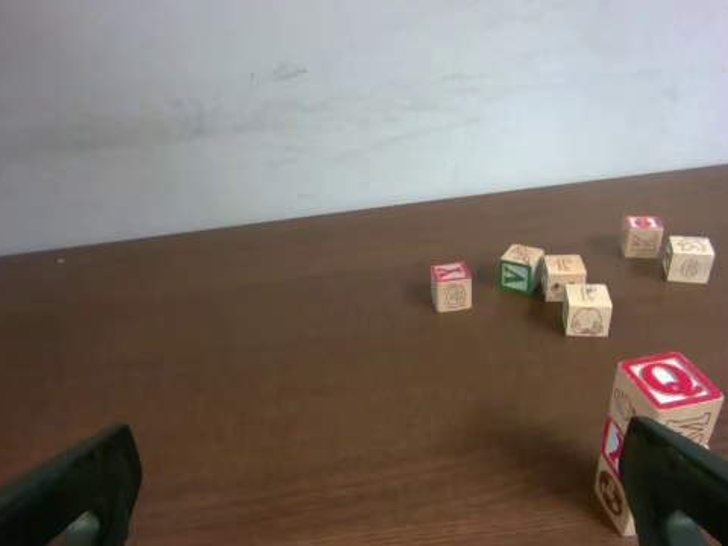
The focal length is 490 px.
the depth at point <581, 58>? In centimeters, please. 55.1 cm
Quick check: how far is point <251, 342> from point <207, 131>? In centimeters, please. 29.0 cm
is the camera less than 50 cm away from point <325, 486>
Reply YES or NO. YES
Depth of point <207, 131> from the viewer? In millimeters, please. 578 mm
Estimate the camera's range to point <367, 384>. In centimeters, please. 35.3 cm
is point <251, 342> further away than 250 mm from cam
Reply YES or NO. YES
